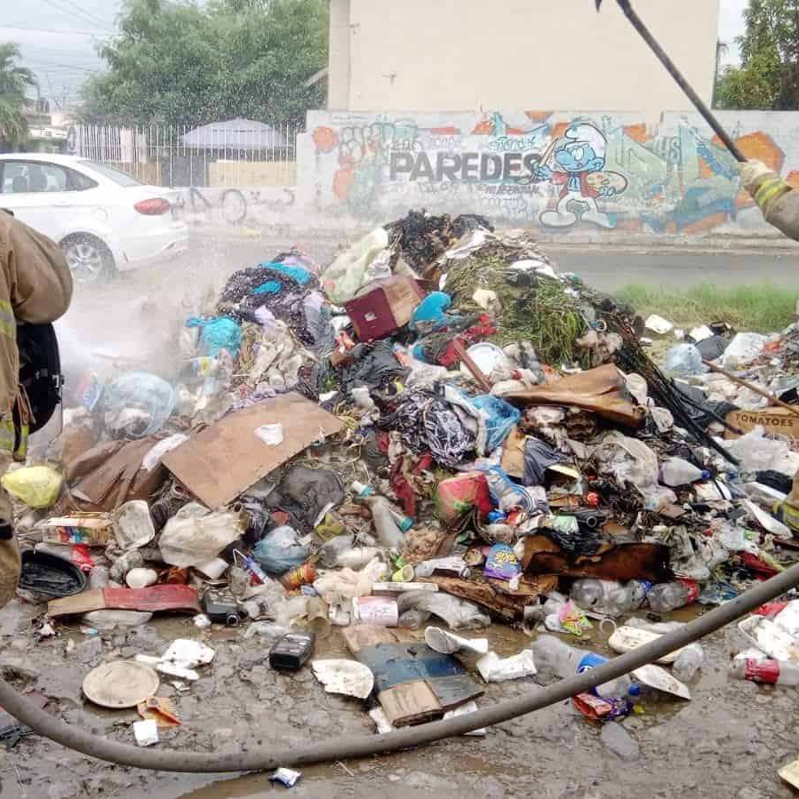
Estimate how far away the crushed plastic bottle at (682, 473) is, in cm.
478.9
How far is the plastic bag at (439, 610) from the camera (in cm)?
396.5
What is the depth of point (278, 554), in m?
4.37
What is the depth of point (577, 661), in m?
3.57
